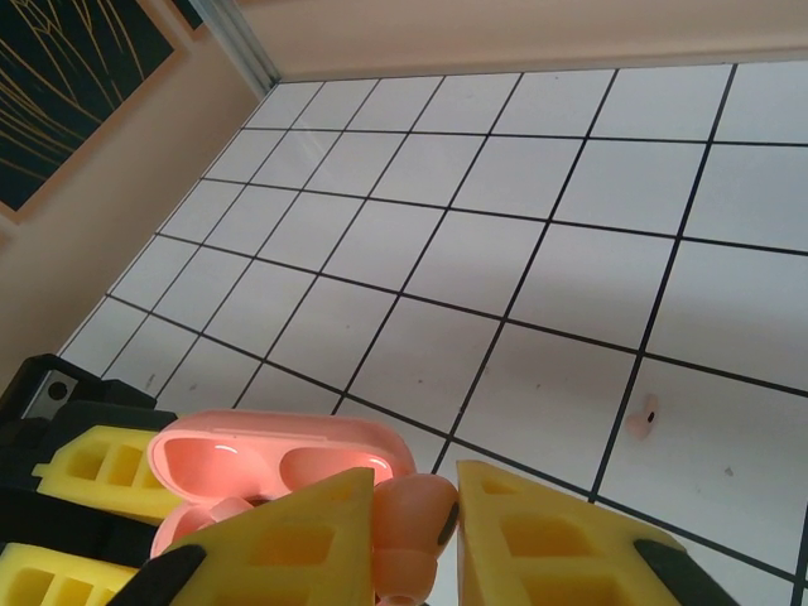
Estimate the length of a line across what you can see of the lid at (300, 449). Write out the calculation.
True size ≈ 5.7 cm
Endpoints: (149, 463), (401, 440)
Size in the image = √((401 - 149)² + (463 - 440)²) = 253 px
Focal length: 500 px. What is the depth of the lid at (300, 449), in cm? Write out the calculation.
Depth = focal length × true size / size in the image = 500 × 5.7 / 253 = 11.3 cm
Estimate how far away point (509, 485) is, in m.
0.079
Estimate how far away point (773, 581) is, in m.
0.245
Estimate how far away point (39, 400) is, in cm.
16.1
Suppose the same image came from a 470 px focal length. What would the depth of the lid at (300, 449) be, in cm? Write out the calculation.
Depth = focal length × true size / size in the image = 470 × 5.7 / 253 = 10.6 cm
